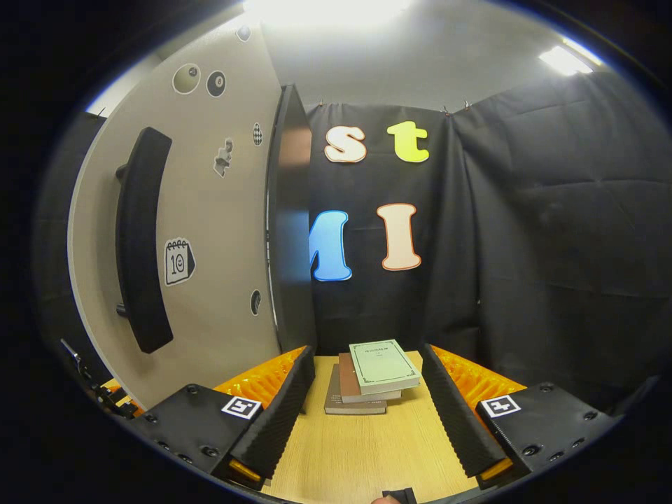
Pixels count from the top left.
**Say the depth of the point at (323,127).**
93.9 centimetres

**Say the depth of the point at (445,374).**
8.9 centimetres

**Need the farther of the point at (325,97) and the point at (312,260) from the camera.**
the point at (325,97)

**From the camera's point of view, is the point at (304,162) more than 100 centimetres away? Yes or no?**
no

**What's the camera depth reading for the point at (346,271)?**
88.7 centimetres

